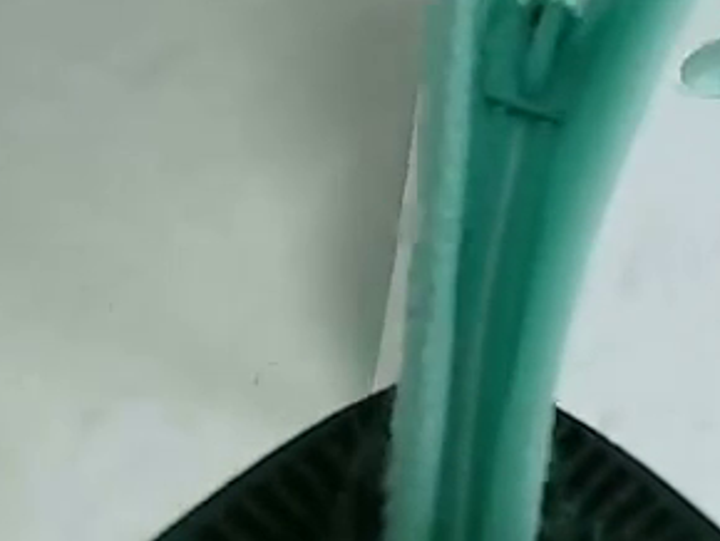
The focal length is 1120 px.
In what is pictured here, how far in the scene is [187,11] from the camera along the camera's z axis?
29.8 centimetres

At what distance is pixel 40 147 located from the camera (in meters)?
0.291

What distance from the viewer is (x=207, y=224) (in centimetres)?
30.4

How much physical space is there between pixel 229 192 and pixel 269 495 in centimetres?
19.9

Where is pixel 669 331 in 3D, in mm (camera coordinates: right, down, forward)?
(96, 19, 346)

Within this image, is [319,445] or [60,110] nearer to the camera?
[319,445]

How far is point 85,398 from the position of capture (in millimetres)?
297

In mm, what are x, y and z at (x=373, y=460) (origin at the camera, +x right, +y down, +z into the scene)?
(1, 20, 119)

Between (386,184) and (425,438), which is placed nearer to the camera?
(425,438)

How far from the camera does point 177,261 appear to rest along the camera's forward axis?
0.303m

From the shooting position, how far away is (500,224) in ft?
0.385

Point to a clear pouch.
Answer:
(472, 197)

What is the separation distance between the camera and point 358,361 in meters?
0.316

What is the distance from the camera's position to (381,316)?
31.8 cm

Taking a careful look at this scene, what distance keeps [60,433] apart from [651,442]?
0.175 m

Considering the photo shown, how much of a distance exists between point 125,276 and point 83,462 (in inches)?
1.90

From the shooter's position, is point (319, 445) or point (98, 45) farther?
point (98, 45)

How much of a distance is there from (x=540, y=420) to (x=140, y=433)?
0.203m
